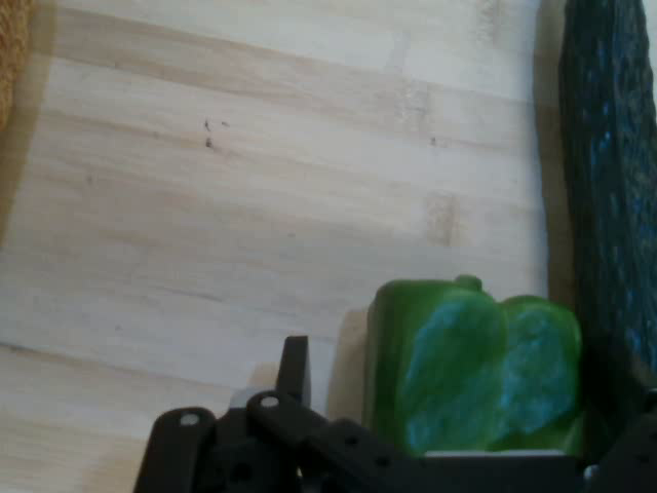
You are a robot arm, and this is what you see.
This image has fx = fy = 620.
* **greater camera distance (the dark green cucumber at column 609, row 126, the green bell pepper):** the dark green cucumber
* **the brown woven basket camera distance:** 23.5 centimetres
